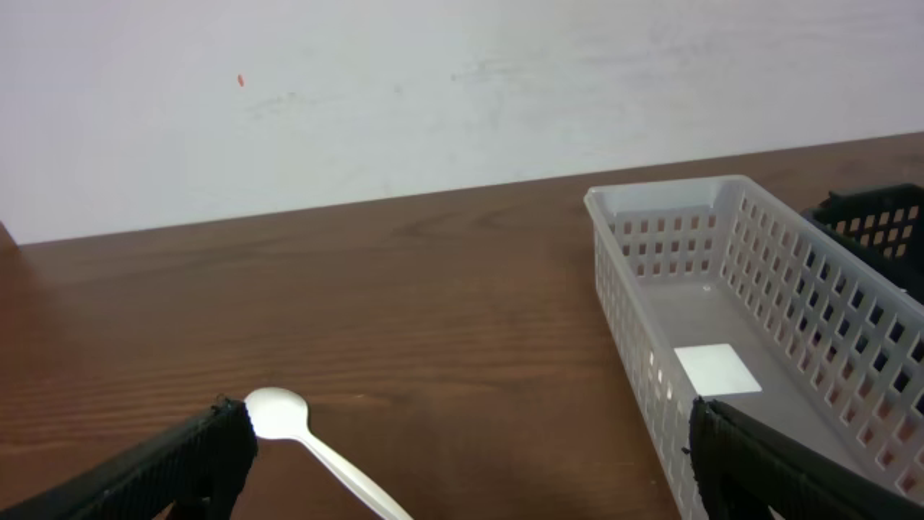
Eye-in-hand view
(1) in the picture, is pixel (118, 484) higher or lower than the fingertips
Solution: lower
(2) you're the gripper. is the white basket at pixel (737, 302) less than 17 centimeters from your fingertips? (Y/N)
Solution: N
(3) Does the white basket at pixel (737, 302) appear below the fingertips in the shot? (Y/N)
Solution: N
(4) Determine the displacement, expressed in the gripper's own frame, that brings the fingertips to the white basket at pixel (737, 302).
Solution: right: 21.3 centimeters, down: 11.8 centimeters and forward: 24.3 centimeters
